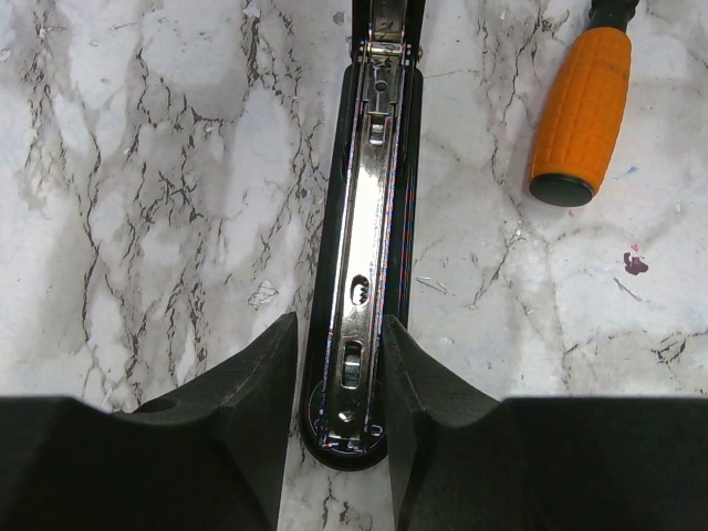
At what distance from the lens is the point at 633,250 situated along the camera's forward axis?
16.4cm

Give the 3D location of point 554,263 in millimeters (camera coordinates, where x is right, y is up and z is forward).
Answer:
(75, 3, 164)

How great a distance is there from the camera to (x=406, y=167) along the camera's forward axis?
15.0cm

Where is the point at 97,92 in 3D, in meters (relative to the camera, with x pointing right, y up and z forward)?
(-0.110, 0.076, 0.182)

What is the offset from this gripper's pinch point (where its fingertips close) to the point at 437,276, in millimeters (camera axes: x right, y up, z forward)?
(37, 17, 16)

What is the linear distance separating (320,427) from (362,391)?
0.020 meters

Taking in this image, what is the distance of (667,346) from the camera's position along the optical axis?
0.158 meters

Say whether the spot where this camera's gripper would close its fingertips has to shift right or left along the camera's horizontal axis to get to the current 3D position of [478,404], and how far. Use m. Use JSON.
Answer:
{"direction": "right", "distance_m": 0.028}

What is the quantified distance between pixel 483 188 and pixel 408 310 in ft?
0.185

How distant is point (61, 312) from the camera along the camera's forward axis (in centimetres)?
16.8

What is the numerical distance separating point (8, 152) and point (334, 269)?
15.1 centimetres

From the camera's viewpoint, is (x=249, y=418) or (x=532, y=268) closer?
(x=249, y=418)

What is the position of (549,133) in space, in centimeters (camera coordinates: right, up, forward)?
(6.7, 4.8, 15.1)

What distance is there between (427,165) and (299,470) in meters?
0.125

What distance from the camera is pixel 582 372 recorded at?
15.8cm

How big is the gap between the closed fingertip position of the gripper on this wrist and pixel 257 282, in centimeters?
3.9

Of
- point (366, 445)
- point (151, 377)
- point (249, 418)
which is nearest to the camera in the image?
point (249, 418)

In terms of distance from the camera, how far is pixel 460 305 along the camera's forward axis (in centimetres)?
16.3

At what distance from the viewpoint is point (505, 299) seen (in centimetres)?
16.3

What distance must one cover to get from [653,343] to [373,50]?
0.147 meters

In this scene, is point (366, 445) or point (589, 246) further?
point (589, 246)

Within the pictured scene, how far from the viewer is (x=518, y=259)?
165 mm

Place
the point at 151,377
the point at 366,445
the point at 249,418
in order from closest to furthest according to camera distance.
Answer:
1. the point at 249,418
2. the point at 366,445
3. the point at 151,377

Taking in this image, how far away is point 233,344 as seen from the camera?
0.164 metres

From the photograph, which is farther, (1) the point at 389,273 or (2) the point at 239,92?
(2) the point at 239,92

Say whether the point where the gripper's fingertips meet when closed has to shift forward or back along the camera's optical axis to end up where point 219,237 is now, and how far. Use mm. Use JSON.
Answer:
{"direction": "forward", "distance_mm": 21}
